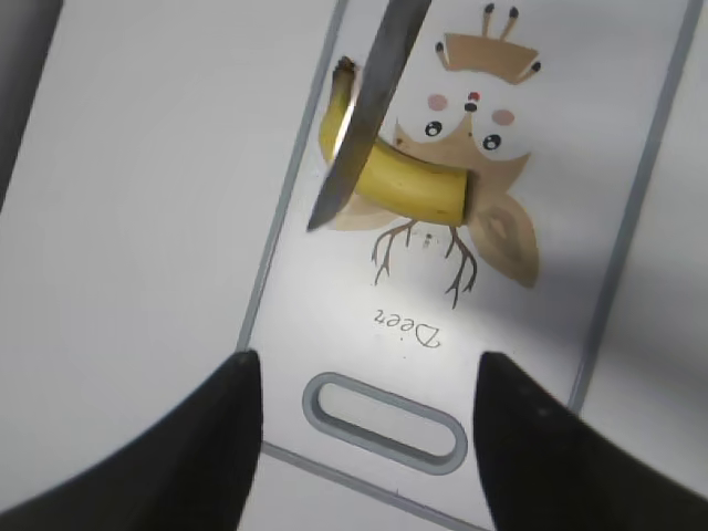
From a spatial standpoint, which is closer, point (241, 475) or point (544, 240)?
point (241, 475)

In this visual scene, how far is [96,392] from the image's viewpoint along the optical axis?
1.303 ft

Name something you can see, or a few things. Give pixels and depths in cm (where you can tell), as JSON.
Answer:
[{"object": "banana", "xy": [416, 189], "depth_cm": 31.0}, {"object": "blade", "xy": [366, 121]}]

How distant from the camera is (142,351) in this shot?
390 mm

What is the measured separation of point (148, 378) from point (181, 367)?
2.7 cm

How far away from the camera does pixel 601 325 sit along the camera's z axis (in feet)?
1.072

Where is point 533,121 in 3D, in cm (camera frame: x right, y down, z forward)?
(10.6, -7.6, 33.0)

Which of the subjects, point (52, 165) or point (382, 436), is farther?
point (52, 165)

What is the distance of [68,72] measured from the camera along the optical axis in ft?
1.322

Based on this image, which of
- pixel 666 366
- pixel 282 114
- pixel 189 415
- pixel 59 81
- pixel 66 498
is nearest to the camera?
pixel 66 498

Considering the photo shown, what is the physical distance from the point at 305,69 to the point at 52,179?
20.7 centimetres

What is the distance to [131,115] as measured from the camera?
1.287 feet

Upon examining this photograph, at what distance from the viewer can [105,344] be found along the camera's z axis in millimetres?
396

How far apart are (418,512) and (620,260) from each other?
0.659ft

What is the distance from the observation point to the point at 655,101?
32.1 cm

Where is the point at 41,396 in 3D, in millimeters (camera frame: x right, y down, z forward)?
(-235, 110, 406)

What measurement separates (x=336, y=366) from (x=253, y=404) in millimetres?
251

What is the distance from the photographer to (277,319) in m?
0.366
